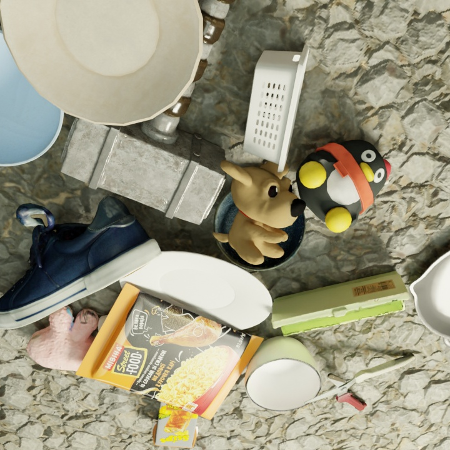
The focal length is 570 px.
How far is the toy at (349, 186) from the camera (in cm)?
68.3
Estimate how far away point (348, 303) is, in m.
0.780
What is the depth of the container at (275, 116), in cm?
64.0
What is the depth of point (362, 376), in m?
0.890
